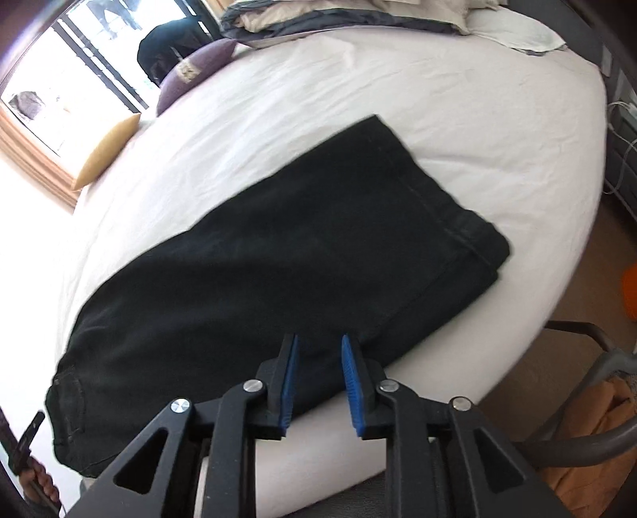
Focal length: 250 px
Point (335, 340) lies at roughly 145 mm from the camera.
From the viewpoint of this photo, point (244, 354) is 156 mm away.
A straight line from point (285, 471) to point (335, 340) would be 102 mm long.
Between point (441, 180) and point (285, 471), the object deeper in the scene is point (441, 180).
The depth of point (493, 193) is 163 mm.
